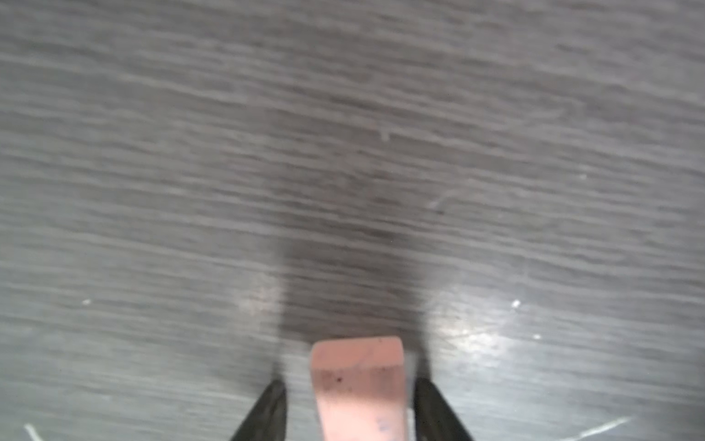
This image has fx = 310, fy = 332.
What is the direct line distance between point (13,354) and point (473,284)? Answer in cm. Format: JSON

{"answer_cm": 13}

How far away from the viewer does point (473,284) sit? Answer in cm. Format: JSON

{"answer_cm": 8}

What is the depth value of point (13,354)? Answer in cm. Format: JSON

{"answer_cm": 9}

